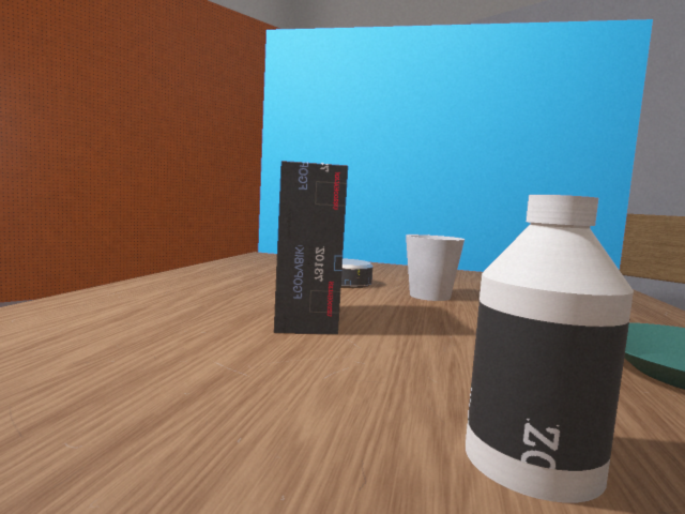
The z-distance from the camera to the cup at (432, 266) is 60 centimetres.
Seen from the camera, the box at (309, 247) lies at a depth of 41 centimetres.
The estimated depth of the bottle at (549, 357) from the camera is 19 centimetres.
